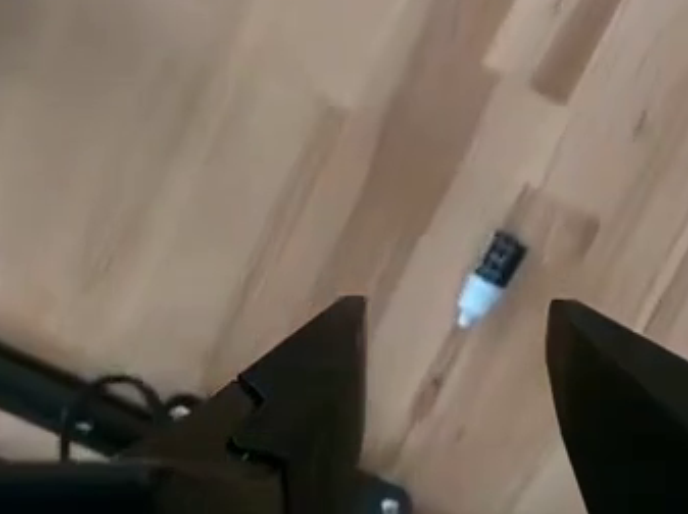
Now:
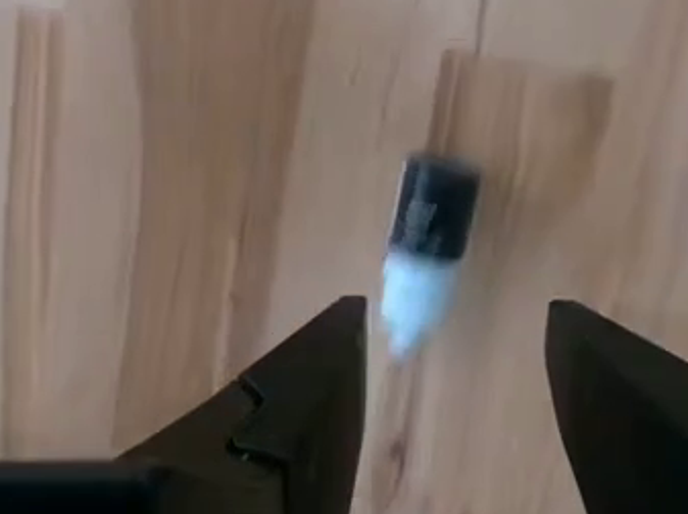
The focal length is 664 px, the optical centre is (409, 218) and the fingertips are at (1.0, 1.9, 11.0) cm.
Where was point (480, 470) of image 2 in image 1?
[477, 407]
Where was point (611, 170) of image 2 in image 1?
[589, 266]
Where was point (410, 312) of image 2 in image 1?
[473, 304]
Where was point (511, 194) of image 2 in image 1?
[538, 264]
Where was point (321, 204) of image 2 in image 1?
[442, 241]
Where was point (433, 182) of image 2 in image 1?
[506, 244]
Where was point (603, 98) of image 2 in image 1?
[593, 231]
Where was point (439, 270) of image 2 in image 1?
[493, 289]
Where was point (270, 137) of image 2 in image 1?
[428, 202]
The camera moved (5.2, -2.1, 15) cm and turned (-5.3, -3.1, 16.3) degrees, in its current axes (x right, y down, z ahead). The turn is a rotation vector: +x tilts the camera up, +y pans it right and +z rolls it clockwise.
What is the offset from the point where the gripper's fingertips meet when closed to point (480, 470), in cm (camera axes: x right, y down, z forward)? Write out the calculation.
Match in image 1: (477, 407)
Lens distortion: small
Corrected for the turn = (477, 407) rotated by (5.3, 3.1, -16.3) degrees = (553, 313)
Disparity in y = 313 - 470 = -157 px
Pixels from centre = 313 - 218 = 95 px
Depth = (focal length × move down - pixels from centre × move ahead) / disparity = (664 × (-2.1) - 95 × 15) / (-157) = (-1394.4 - 1425) / (-157) = -2819.4 / (-157) = 18.0 cm
Right of the camera = (x - centre x) × depth / focal length = (480 - 409) × 18.0 / 664 = 1.9 cm
Down from the camera = (y - centre y) × depth / focal length = (470 - 218) × 18.0 / 664 = 6.8 cm
From the fingertips = (right, down, depth) - fingertips = (1.9, 6.8, 18.0) - (1.0, 1.9, 11.0) = (0.9, 4.9, 7.0) cm
Between the fingers? no
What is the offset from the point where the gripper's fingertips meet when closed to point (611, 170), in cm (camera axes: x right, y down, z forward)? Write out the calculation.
Match in image 1: (589, 266)
Lens distortion: small, but the shift is too small to rely on once the turn is undone
Depth ≈ 16.4 cm
Right of the camera = (x - centre x) × depth / focal length = (611 - 409) × 16.4 / 664 = 5.0 cm
Down from the camera = (y - centre y) × depth / focal length = (170 - 218) × 16.4 / 664 = -1.2 cm
From the fingertips = (right, down, depth) - fingertips = (5.0, -1.2, 16.4) - (1.0, 1.9, 11.0) = (4.0, -3.1, 5.4) cm
Between the fingers? no
